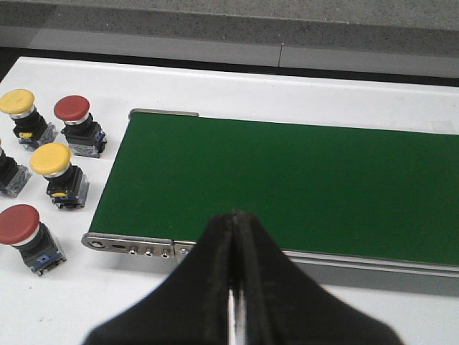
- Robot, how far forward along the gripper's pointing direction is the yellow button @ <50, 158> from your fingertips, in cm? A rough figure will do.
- The along-axis distance from the fingertips to the yellow button @ <50, 158> works out to 23 cm.
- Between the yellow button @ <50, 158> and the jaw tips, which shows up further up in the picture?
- In the picture, the yellow button @ <50, 158> appears further up.
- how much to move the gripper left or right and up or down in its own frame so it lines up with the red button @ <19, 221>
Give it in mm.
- The alignment correction needed for the red button @ <19, 221> in the gripper's own frame is 180 mm to the left and 88 mm down.
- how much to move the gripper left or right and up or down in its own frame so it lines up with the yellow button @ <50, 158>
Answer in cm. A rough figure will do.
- The sideways and vertical offset from the gripper's axis to the yellow button @ <50, 158> is 17 cm to the left and 5 cm down.
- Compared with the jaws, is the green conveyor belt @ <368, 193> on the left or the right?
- The lateral correction needed for the green conveyor belt @ <368, 193> is to the right.
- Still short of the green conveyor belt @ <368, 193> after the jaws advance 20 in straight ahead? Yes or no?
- No.
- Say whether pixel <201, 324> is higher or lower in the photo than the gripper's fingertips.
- Pixel <201, 324> is lower in the photo.
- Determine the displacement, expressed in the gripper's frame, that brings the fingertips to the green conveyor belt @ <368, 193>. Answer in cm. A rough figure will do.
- The TCP reaches the green conveyor belt @ <368, 193> after a tool-frame translation of 14 cm to the right, 8 cm down and 21 cm forward.
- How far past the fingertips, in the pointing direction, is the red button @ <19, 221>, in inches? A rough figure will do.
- The axial distance from the jaws to the red button @ <19, 221> is 7 in.
